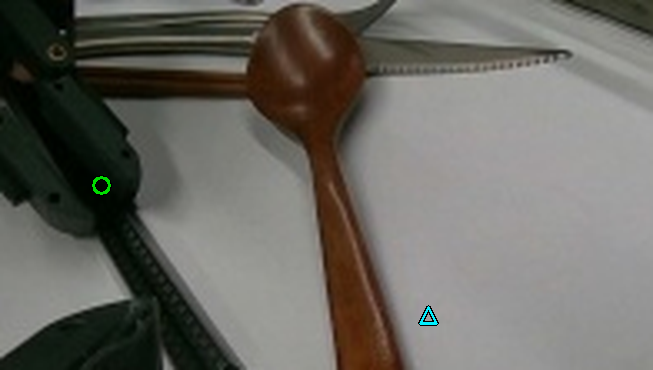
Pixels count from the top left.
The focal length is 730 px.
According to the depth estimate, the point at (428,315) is 17.8 centimetres from the camera.
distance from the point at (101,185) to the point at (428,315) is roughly 11.9 centimetres
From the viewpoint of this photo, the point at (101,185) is 24.2 centimetres away.
